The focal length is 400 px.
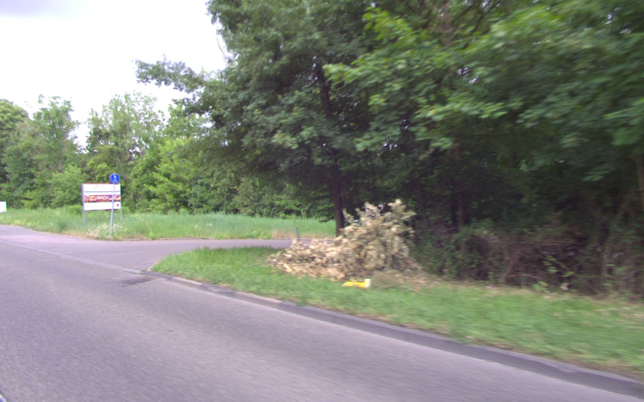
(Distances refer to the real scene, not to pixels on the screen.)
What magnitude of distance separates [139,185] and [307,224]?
27408 millimetres

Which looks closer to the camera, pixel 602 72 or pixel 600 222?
pixel 602 72

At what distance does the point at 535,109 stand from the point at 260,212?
94.9 ft

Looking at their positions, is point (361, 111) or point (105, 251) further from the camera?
point (105, 251)

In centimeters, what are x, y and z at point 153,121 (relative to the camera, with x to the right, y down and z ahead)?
(-2482, -1140, 5785)

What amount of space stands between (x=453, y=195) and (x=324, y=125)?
10.5 ft

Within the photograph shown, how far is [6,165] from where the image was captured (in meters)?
75.5

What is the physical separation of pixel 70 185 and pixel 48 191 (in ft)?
39.2

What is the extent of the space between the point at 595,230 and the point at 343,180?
17.2 ft

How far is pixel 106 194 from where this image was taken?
78.2 feet

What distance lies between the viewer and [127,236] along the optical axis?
17726 mm

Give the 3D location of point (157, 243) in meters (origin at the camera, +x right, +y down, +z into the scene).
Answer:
(-6.65, 1.68, 15.96)

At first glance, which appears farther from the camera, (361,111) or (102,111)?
(102,111)

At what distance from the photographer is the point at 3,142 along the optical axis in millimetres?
74314

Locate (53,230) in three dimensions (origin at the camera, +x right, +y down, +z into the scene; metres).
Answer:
(-14.83, 1.62, 21.58)

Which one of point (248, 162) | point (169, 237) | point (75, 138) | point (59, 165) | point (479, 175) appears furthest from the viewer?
point (75, 138)

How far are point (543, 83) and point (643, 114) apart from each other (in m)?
1.88

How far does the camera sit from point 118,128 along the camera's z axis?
53.5 metres

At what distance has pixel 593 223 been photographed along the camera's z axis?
738 cm

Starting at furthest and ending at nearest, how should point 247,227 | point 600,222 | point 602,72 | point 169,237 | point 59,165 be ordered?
point 59,165, point 247,227, point 169,237, point 600,222, point 602,72

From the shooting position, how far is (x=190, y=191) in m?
39.4

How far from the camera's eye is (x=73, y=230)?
20034mm

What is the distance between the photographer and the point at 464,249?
9.49 m
